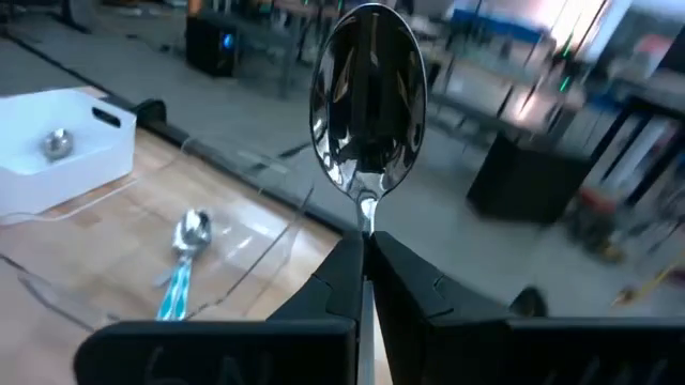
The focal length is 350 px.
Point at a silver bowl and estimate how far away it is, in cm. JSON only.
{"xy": [58, 144], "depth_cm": 48.2}
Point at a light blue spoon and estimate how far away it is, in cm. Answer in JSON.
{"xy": [183, 257], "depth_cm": 38.7}
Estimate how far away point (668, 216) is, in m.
2.972
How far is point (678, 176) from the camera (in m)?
2.738
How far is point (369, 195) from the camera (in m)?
0.110
